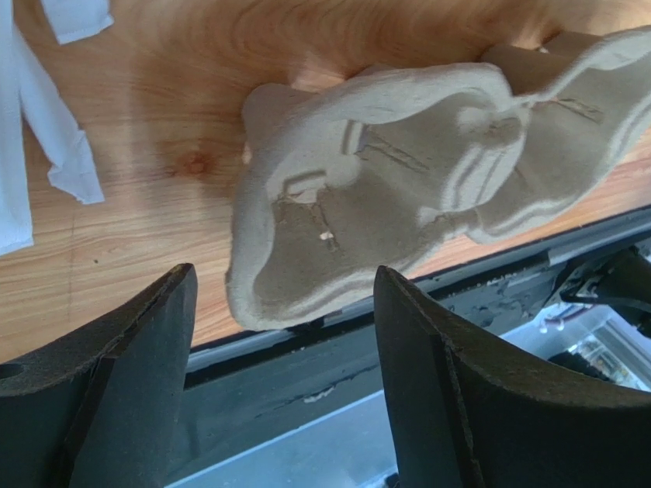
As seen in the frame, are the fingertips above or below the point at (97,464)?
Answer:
above
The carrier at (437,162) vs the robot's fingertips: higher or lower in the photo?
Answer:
higher
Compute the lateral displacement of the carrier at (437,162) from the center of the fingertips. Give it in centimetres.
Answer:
right by 5.5 centimetres
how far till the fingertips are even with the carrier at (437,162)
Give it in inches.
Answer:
approximately 2.0 inches
